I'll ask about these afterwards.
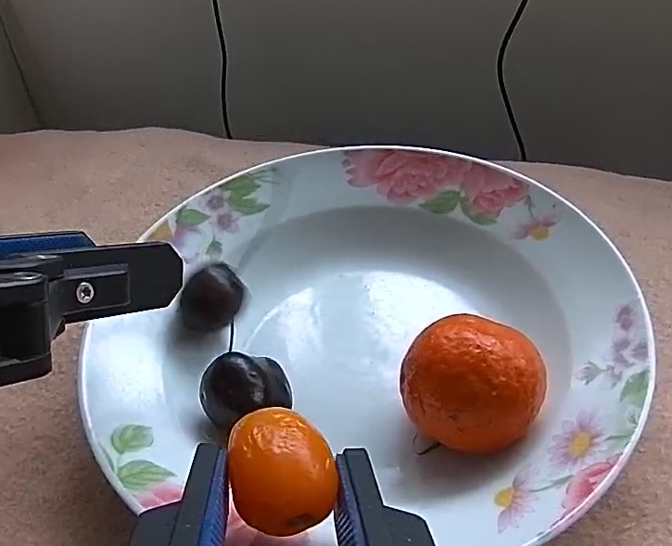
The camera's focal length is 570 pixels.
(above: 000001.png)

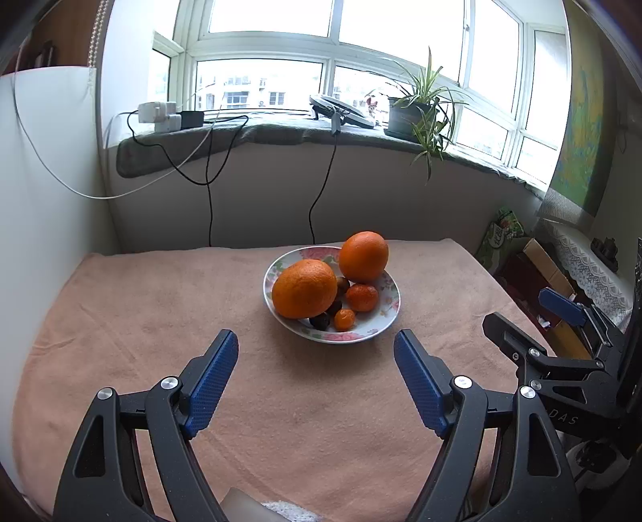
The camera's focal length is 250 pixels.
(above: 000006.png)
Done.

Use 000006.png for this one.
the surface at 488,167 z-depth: 59 centimeters
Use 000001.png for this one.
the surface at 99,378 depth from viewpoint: 16 centimeters
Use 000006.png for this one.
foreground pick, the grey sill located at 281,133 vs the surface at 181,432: the surface at 181,432
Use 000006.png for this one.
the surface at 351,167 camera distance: 51 centimeters
